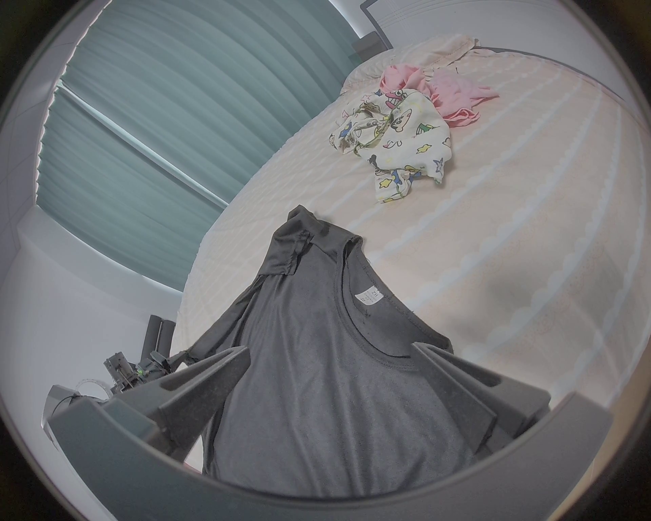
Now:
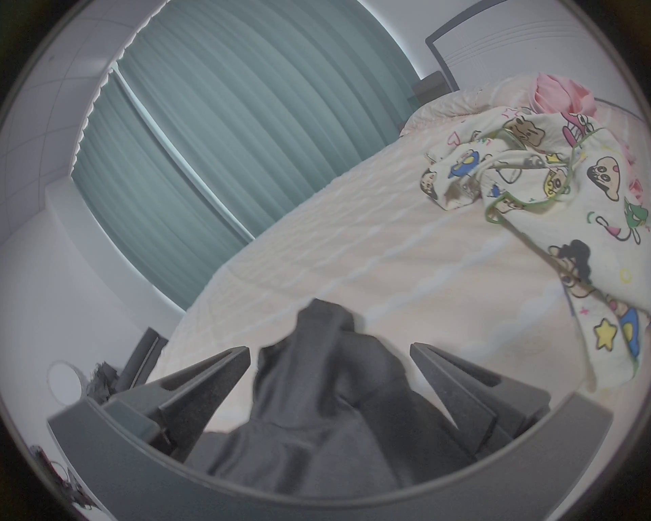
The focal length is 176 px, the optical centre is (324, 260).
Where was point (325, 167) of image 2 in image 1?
[279, 129]
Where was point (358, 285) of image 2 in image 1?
[301, 198]
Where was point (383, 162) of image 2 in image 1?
[322, 123]
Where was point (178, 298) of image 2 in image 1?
[172, 281]
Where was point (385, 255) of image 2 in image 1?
[313, 182]
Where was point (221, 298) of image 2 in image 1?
[219, 247]
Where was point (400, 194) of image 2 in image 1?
[326, 148]
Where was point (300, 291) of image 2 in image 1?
[275, 212]
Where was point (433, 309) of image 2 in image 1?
[327, 195]
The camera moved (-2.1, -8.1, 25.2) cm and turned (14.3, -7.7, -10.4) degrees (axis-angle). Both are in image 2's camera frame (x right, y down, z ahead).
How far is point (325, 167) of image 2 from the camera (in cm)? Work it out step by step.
In image 1: (279, 129)
Lens distortion: too large to triangulate
Estimated depth ≈ 116.9 cm
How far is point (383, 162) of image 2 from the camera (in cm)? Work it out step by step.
In image 1: (322, 123)
Lens distortion: too large to triangulate
Estimated depth ≈ 56.5 cm
